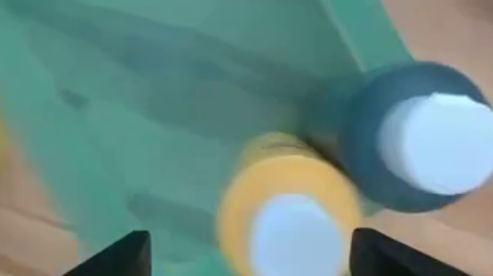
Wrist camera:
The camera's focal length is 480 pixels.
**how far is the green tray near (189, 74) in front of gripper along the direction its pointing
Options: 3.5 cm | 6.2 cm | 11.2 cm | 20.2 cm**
20.2 cm

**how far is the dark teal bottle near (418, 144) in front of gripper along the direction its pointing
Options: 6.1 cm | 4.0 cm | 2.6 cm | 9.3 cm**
2.6 cm

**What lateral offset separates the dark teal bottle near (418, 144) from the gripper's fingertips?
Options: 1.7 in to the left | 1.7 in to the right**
1.7 in to the right

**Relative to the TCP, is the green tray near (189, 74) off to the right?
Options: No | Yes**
No

